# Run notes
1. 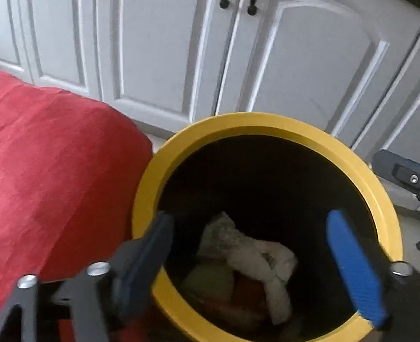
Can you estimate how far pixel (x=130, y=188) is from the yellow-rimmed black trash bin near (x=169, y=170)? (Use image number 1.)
~2.1 in
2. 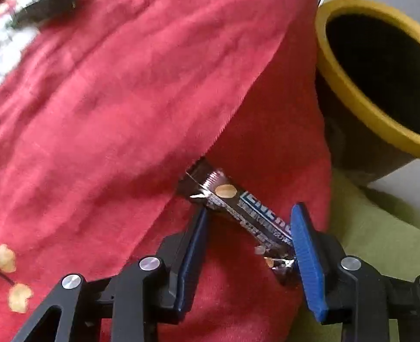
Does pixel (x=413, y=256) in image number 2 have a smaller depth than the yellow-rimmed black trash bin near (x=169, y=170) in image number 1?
Yes
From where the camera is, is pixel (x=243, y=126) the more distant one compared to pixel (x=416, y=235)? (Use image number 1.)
No
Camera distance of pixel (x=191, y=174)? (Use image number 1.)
~11.8 in
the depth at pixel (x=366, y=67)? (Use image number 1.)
~18.8 in
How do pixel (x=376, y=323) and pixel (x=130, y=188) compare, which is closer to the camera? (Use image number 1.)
Pixel (x=376, y=323)
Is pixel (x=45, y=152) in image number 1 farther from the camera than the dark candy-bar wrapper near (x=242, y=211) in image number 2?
Yes
